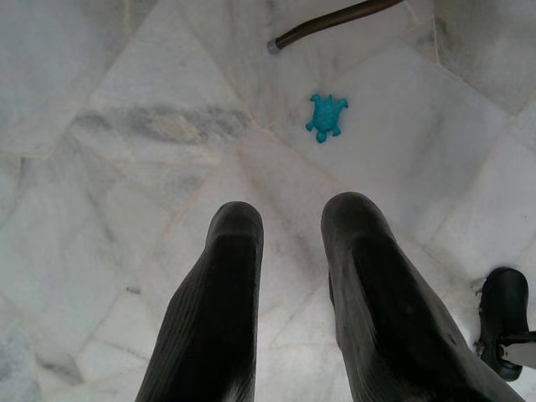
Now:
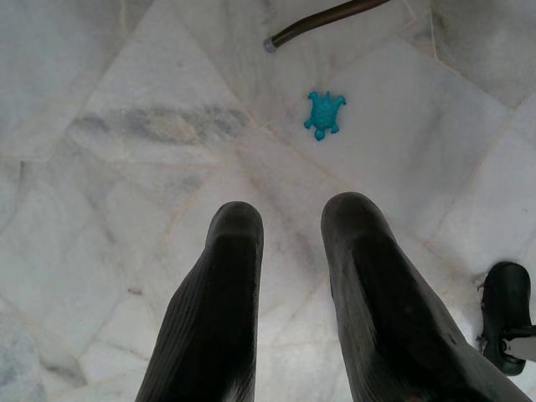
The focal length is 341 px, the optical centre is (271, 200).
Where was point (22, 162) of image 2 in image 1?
[22, 159]
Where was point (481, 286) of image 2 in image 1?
[480, 291]
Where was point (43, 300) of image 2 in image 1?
[40, 297]
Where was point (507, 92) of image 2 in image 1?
[508, 99]
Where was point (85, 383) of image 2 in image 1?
[81, 381]
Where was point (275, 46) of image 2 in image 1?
[279, 48]
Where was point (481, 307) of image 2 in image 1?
[479, 312]
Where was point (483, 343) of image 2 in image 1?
[480, 348]
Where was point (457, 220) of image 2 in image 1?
[456, 225]
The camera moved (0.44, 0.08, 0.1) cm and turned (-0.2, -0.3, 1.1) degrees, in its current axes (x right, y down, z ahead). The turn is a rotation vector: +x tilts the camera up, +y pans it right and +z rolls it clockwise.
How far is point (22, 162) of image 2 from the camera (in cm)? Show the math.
In image 1: (22, 159)
Lens distortion: small
With the camera's turn undone = (22, 159) rotated by (0.2, 0.3, -1.1) degrees = (24, 163)
Parallax in x = 24 - 22 = 2 px, too small to triangulate
Depth: about 76.9 cm
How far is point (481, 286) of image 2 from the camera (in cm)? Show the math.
In image 1: (480, 291)
Lens distortion: small
With the camera's turn undone = (480, 291) rotated by (0.2, 0.3, -1.1) degrees = (484, 286)
Parallax in x = 484 - 481 = 3 px, too small to triangulate
Depth: about 62.2 cm
